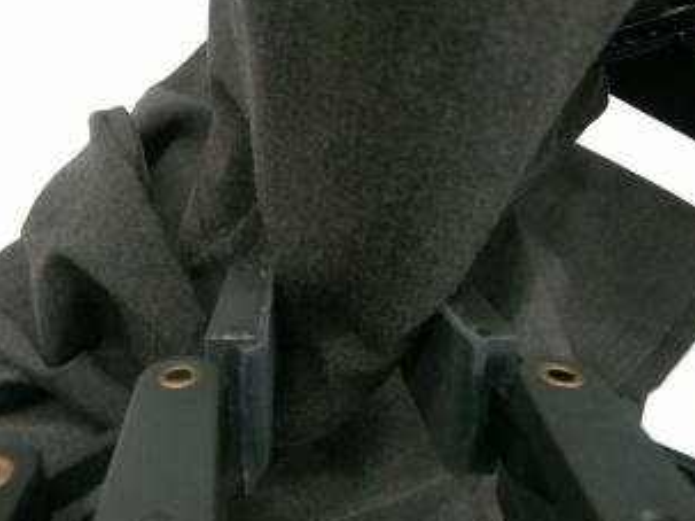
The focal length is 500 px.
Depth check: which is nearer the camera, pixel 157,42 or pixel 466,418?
Pixel 466,418 is closer.
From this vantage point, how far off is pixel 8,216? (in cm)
Maybe 19.0 cm.
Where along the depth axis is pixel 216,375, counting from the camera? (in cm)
Maybe 6.7 cm.
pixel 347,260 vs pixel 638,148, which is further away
That would be pixel 638,148.
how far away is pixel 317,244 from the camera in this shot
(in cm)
Depth: 7.8 cm.
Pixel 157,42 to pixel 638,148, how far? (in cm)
I get 34.6 cm.
